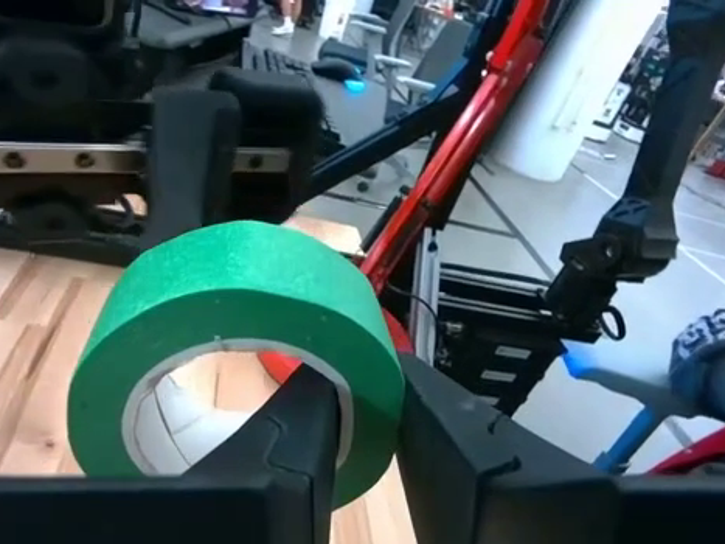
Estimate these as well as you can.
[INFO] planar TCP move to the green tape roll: Left by 2.2 cm, up by 2.7 cm
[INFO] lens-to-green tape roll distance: 8.1 cm
